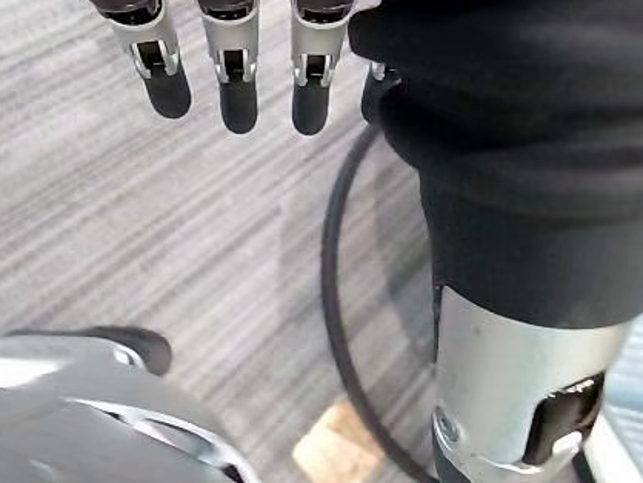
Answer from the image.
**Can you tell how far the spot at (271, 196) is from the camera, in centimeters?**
The spot at (271, 196) lies at roughly 57.8 centimeters from the camera.

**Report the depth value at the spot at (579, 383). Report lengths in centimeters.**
In camera coordinates, the spot at (579, 383) has a depth of 8.0 centimeters.

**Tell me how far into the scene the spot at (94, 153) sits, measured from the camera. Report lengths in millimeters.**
The camera is separated from the spot at (94, 153) by 488 millimeters.

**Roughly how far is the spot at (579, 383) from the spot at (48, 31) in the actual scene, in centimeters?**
The real-world distance between the spot at (579, 383) and the spot at (48, 31) is approximately 57.8 centimeters.

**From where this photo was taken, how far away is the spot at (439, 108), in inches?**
The estimated depth of the spot at (439, 108) from the camera is 2.6 inches.

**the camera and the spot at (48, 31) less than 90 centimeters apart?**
yes

